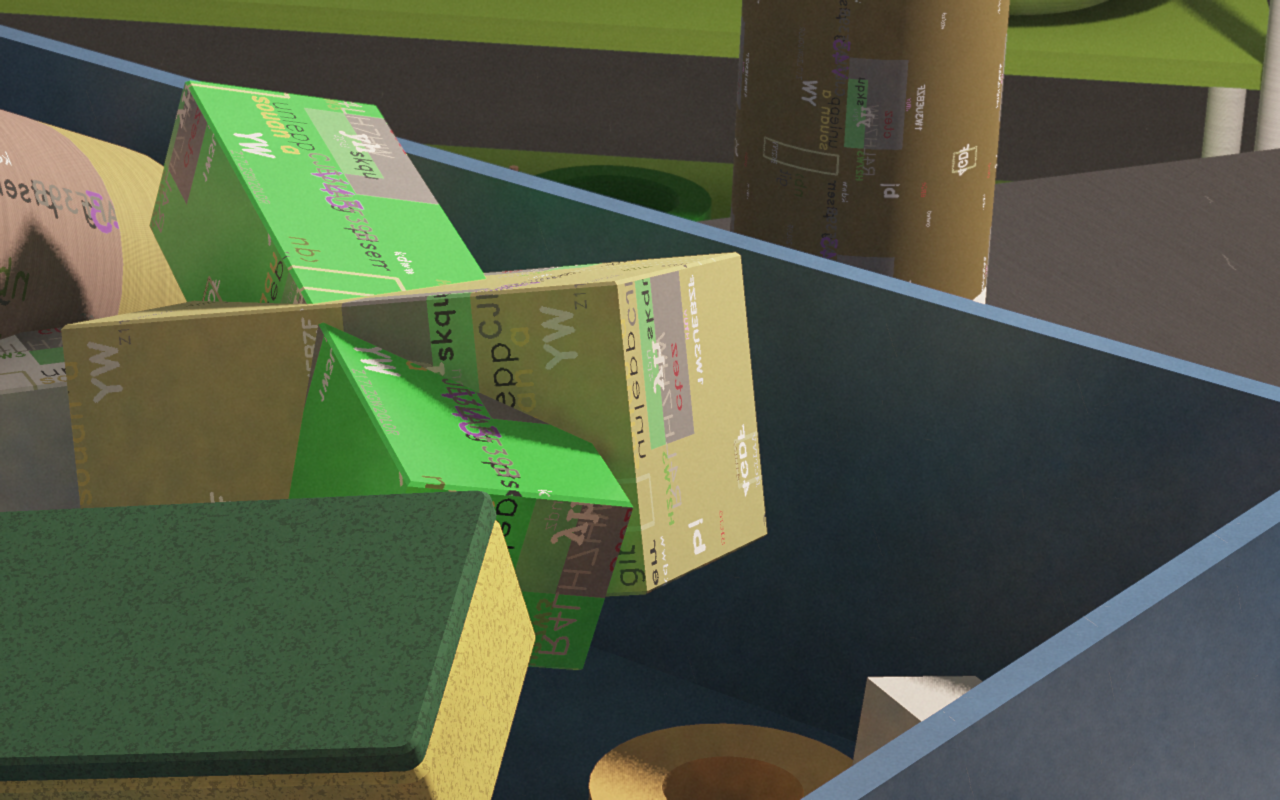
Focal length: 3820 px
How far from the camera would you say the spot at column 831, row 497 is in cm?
90.6
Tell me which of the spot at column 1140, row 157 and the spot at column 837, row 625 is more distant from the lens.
spot at column 1140, row 157
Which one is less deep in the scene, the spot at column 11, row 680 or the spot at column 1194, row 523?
spot at column 11, row 680
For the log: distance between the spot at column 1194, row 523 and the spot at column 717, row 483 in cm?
10.8
